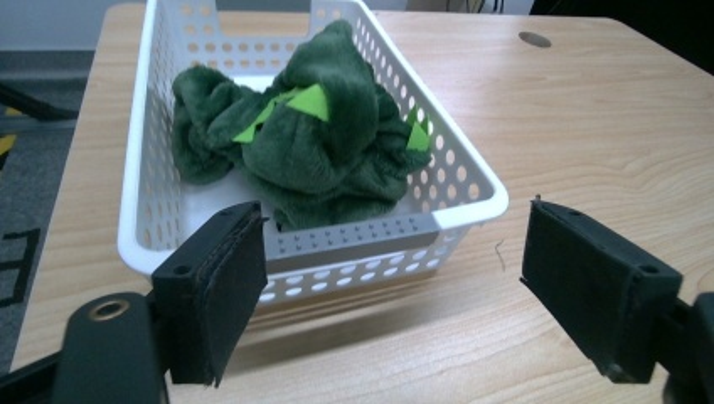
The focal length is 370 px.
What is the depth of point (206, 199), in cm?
24.3
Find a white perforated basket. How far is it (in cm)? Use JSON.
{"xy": [346, 256], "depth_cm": 15.5}
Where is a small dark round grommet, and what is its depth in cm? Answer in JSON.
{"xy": [531, 37], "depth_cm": 52.8}
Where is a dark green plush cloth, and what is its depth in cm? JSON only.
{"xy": [329, 169], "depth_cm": 17.5}
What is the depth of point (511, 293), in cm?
23.3
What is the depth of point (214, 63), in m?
0.33
